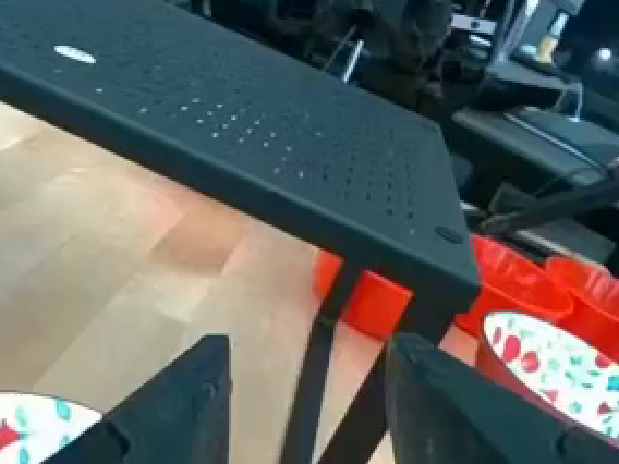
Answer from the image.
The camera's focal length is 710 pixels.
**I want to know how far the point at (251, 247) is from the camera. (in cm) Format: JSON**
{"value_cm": 53.9}

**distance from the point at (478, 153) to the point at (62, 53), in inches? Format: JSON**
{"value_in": 34.5}

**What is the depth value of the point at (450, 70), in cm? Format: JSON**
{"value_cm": 57.6}

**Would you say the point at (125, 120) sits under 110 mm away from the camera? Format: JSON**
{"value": false}

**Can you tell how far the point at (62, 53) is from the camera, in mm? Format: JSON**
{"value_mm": 250}

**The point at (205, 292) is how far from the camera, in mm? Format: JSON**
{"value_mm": 452}

